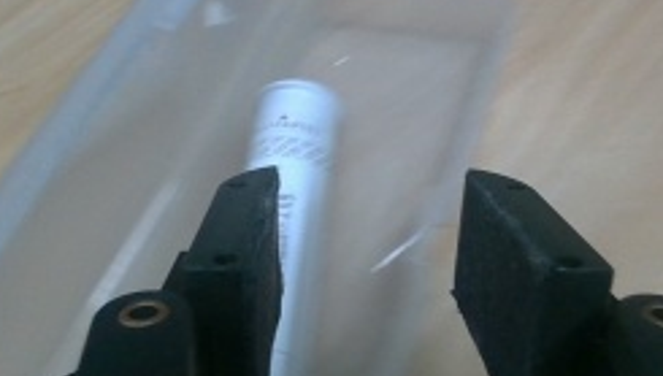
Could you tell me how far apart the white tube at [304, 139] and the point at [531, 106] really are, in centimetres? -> 7.2cm
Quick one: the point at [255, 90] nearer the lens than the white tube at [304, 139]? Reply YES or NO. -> NO
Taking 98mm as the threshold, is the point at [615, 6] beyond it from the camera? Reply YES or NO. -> YES
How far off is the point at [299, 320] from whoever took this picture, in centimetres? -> 15.2cm
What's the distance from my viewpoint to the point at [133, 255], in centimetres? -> 18.0cm
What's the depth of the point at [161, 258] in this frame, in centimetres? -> 17.8cm
